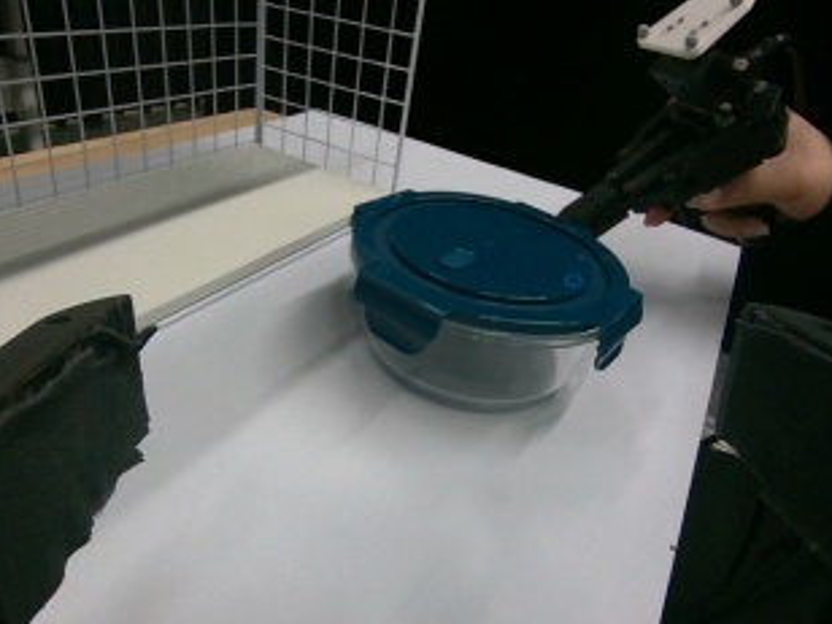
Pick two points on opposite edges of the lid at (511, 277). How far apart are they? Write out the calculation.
Real size: about 15.0 cm
Opposite edges: (356, 267), (631, 286)
Apparent size = sqrt((631 - 356)^2 + (286 - 267)^2) = 276 px
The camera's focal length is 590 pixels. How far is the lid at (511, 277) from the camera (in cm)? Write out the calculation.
Distance = focal length * real size / apparent size = 590 * 15.0 / 276 = 32.1 cm
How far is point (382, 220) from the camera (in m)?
0.350
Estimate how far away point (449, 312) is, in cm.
27.9
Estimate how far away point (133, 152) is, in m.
0.511
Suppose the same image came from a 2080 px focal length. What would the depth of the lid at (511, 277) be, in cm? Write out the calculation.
Distance = focal length * real size / apparent size = 2080 * 15.0 / 276 = 113.0 cm
